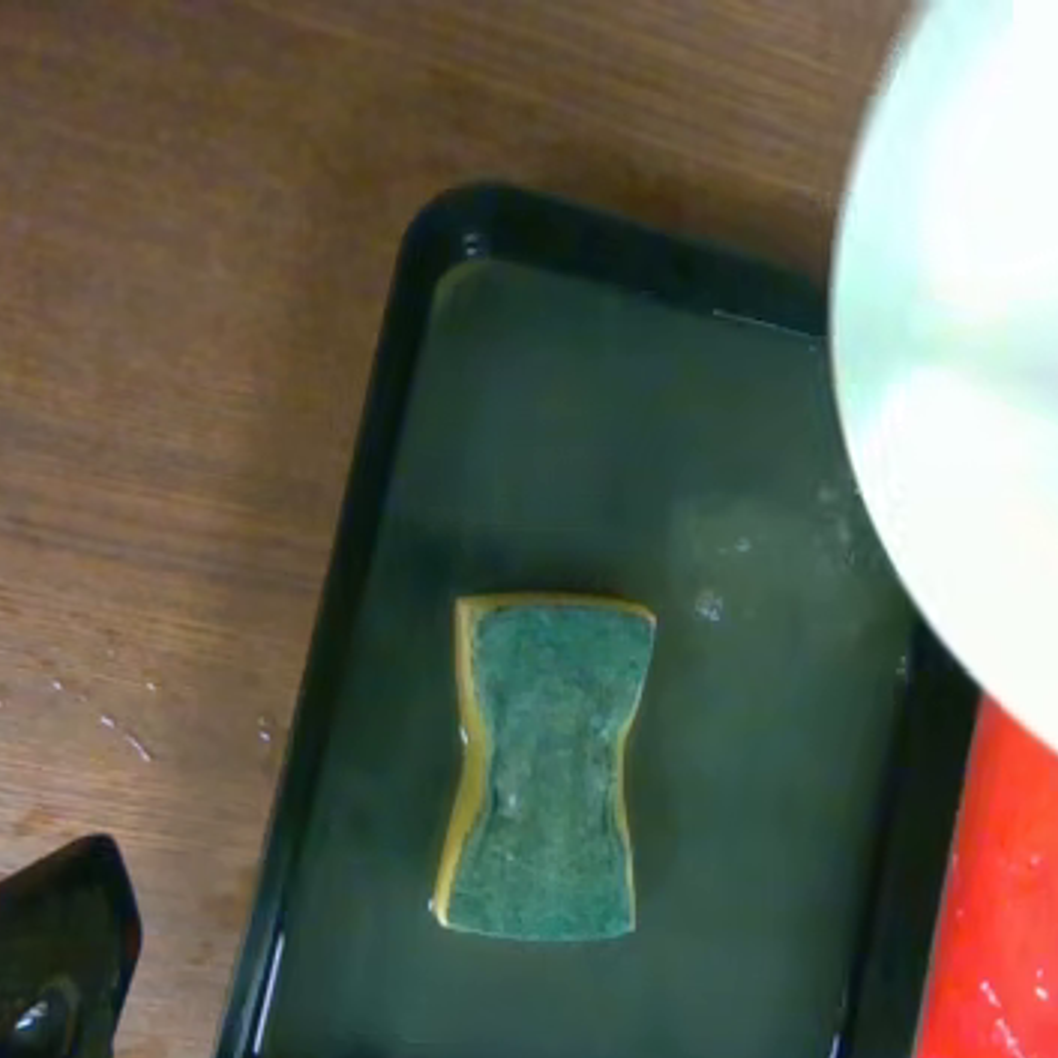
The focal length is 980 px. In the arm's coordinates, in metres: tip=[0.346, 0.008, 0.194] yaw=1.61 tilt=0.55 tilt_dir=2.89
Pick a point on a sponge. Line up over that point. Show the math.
Sponge: pixel (552, 648)
Going straight down, the gripper lands at: (505, 703)
Error right in the picture ≈ 0.013 m
Error up in the picture ≈ 0.015 m
Picture right, in the arm's axes = (cos(yaw), sin(yaw)) = (cos(1.61), sin(1.61)) = (-0.039, 0.999)
Picture up, in the arm's axes = (-sin(yaw), cos(yaw)) = (-0.999, -0.039)
Move = error right * picture right + error up * picture up = 0.013 * (-0.039, 0.999) + 0.015 * (-0.999, -0.039) = (-0.015, 0.012) m
Target = tip + move = (0.346, 0.008) + (-0.015, 0.012) = (0.331, 0.020) m
Length of the move = sqrt((-0.015)^2 + 0.012^2) = 0.019 m
Lined up to begin with (within 0.02 m)? 0.019 < 0.02, so yes
